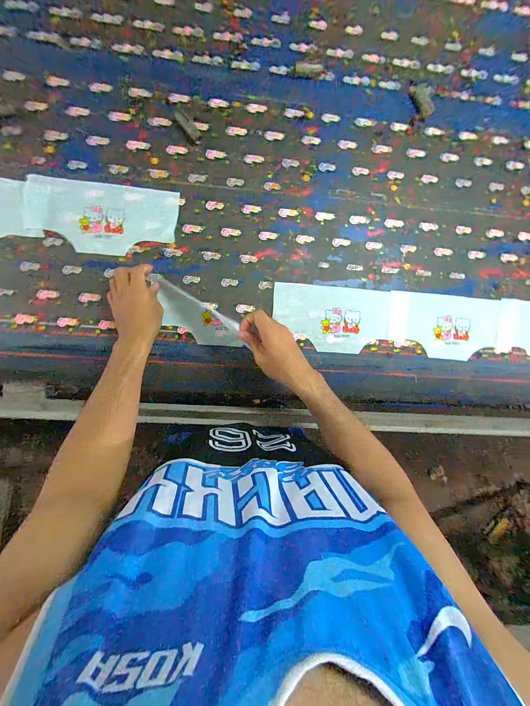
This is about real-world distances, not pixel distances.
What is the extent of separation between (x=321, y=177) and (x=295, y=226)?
0.120 m

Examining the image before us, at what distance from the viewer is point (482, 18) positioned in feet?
1.908

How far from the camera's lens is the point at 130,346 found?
1.359ft

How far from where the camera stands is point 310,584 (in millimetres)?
183

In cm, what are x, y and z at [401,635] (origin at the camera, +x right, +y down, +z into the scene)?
(8.9, 18.5, 16.5)

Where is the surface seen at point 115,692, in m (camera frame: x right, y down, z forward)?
(-0.073, 0.165, 0.122)

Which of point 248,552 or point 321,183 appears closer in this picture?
point 248,552

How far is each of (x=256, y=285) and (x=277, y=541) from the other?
0.427 meters

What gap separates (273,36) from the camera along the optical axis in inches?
20.62

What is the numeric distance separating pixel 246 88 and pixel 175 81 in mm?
142

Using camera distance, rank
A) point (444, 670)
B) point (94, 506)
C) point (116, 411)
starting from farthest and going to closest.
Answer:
point (116, 411) → point (94, 506) → point (444, 670)

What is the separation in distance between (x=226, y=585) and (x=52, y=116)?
0.807 metres

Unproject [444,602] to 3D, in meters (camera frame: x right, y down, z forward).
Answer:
(0.133, 0.185, 0.187)

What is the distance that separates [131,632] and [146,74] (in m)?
0.813

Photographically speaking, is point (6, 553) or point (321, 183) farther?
point (321, 183)

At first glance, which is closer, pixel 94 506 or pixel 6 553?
pixel 6 553

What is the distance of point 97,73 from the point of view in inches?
19.50

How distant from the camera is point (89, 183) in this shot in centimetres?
49.4

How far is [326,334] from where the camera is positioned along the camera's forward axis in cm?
53.3

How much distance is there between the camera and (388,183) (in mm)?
541

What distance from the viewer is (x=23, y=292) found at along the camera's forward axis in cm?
48.5

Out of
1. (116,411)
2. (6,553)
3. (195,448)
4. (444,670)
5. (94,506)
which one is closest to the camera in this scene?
(444,670)

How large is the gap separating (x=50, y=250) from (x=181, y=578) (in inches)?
23.21
